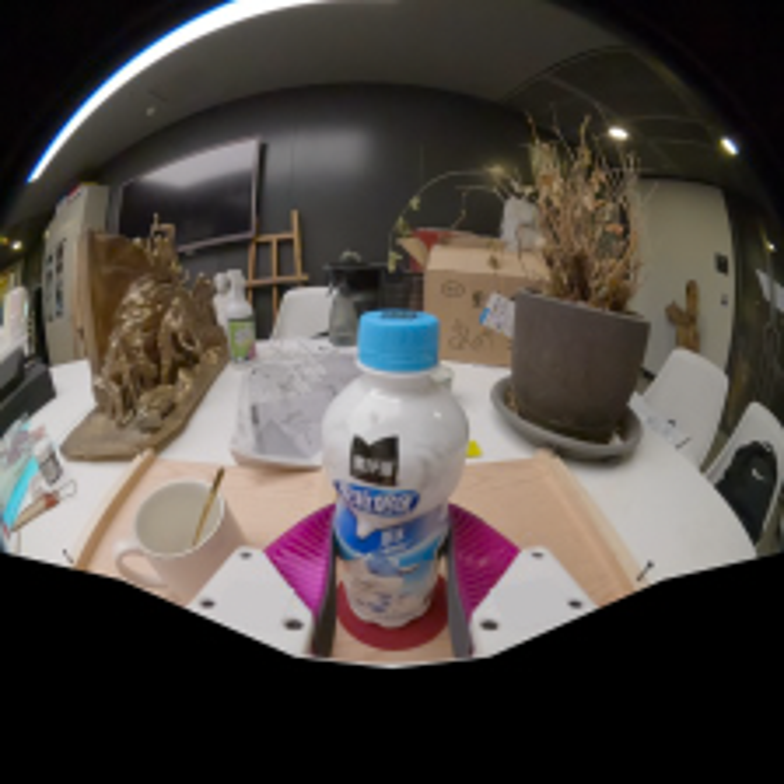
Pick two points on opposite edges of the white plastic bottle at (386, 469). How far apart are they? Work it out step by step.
Physical size ≈ 4.5 cm
Edges: (327, 469), (460, 469)
Apparent size = 460 - 327 = 133 px
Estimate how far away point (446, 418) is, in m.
0.098
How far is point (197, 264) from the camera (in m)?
1.943
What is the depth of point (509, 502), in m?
0.297
